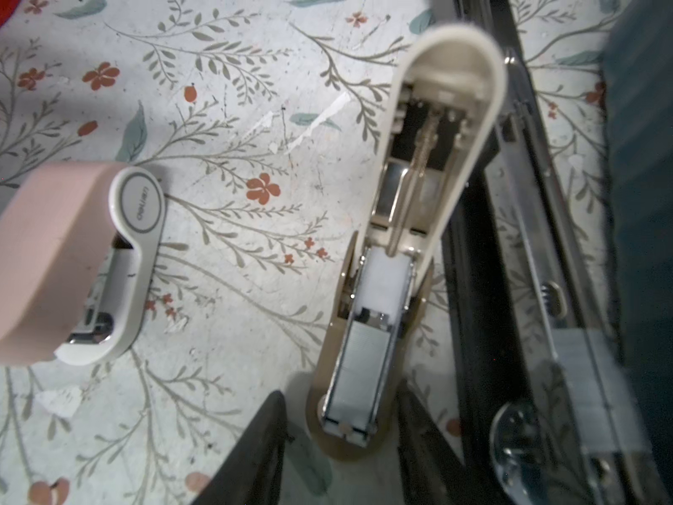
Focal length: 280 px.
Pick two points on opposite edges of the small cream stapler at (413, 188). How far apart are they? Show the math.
Physical size ≈ 11.1 cm
Edge pixels: (322, 449), (470, 27)
Apparent size = √((470 - 322)² + (449 - 27)²) = 447 px
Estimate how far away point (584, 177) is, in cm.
12.1
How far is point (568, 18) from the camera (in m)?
0.147
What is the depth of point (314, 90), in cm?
13.7
